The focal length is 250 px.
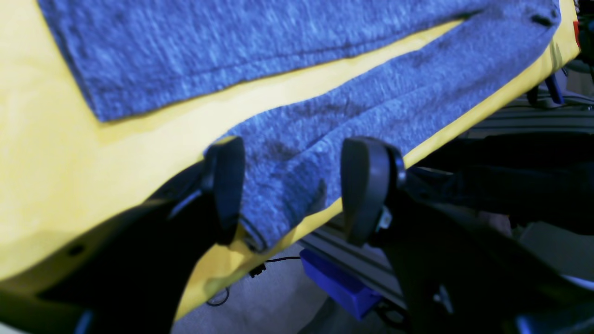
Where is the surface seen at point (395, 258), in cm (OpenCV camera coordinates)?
(3.2, 3.0, 8.5)

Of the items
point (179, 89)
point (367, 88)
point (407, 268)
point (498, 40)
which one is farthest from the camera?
point (498, 40)

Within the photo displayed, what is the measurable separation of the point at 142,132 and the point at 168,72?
0.094 ft

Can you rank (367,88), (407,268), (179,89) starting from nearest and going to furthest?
(407,268)
(179,89)
(367,88)

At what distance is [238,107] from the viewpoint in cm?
12.7

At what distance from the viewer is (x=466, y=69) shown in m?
0.211

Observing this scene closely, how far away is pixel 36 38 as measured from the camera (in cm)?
8.8

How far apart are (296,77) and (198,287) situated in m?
0.121

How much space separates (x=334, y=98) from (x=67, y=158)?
0.131 m

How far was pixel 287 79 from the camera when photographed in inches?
5.45

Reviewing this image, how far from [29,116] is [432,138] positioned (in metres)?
0.238

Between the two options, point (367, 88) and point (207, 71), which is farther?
point (367, 88)

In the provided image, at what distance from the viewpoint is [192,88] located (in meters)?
0.114

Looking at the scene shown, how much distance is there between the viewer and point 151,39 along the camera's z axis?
4.10 inches

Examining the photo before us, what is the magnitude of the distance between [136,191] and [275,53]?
94 millimetres

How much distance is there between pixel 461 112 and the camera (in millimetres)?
220

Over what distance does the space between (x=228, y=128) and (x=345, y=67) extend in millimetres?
83

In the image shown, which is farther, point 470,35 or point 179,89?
point 470,35

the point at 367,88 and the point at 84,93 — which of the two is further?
the point at 367,88

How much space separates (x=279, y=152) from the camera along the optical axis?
14.0cm

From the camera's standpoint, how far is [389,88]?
17.7cm

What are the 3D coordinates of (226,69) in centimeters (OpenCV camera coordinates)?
(-3.6, -4.8, 12.0)

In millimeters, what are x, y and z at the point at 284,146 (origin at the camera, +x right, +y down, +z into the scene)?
(-10, -13, 141)
